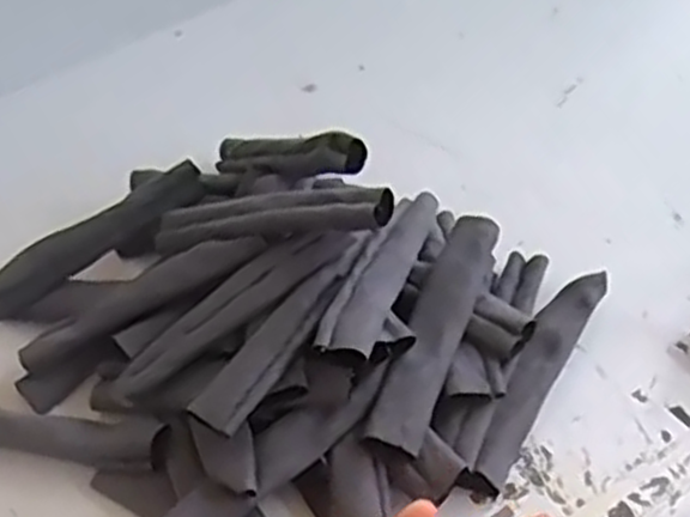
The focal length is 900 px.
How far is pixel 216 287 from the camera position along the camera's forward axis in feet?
2.002

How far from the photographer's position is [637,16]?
896mm

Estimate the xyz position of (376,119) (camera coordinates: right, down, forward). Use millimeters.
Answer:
(29, -128, 824)

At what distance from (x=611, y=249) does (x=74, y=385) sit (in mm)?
404

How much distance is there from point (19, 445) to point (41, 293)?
0.122 metres

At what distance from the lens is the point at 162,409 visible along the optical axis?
596 millimetres

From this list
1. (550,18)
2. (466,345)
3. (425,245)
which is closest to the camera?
(466,345)

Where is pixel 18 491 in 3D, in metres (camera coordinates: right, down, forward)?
(-0.211, 0.151, 0.590)

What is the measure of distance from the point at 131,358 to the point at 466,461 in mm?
233

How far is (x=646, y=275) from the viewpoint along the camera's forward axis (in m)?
0.657

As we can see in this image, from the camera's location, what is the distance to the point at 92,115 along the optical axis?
0.955m

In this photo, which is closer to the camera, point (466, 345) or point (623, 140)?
point (466, 345)

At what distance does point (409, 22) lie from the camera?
886 millimetres

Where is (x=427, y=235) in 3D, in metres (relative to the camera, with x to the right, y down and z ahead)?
(0.060, -0.017, 0.660)

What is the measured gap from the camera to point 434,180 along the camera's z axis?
0.775 metres

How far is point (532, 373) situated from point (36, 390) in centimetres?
34.1

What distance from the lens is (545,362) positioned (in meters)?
0.593

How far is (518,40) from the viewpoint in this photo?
0.873 meters

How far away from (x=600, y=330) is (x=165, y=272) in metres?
0.306

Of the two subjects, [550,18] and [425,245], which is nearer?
[425,245]

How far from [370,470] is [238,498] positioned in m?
0.082

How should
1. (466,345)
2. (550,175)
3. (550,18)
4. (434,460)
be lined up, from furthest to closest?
(550,18)
(550,175)
(466,345)
(434,460)

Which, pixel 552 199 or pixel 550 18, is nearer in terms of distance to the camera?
pixel 552 199
